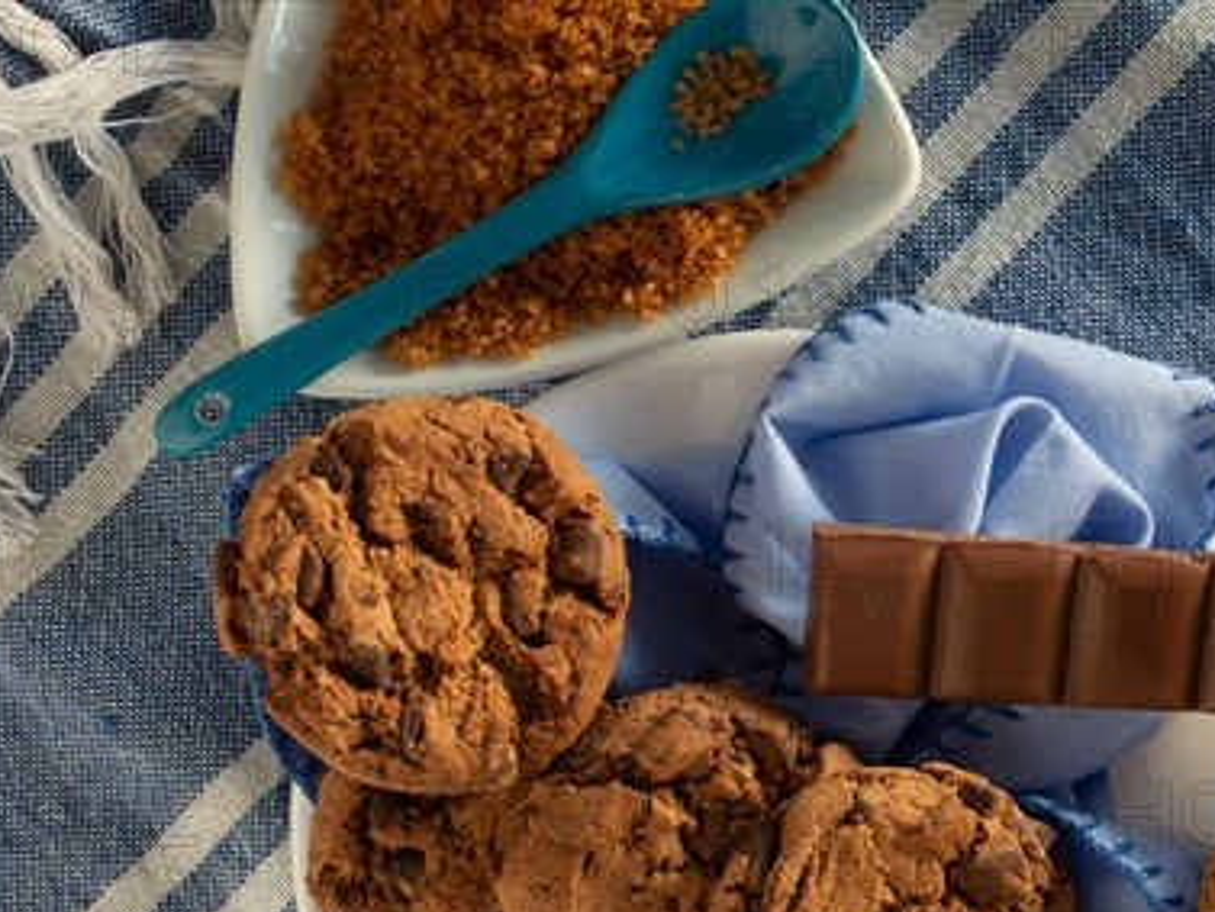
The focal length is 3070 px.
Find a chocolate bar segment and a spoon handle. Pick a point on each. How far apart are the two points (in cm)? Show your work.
Chocolate bar segment: at (1065, 623), depth: about 49.4 cm
Spoon handle: at (365, 317), depth: about 53.1 cm
Difference in the image plane: about 12.8 cm
Depth difference = 53.1 - 49.4 = 3.7 cm
Distance = sqrt(difference in the image plane^2 + depth difference^2) = sqrt(12.8^2 + 3.7^2) = 13.3 cm
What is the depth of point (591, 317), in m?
0.544
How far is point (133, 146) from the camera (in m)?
0.569
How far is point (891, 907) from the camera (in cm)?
48.5
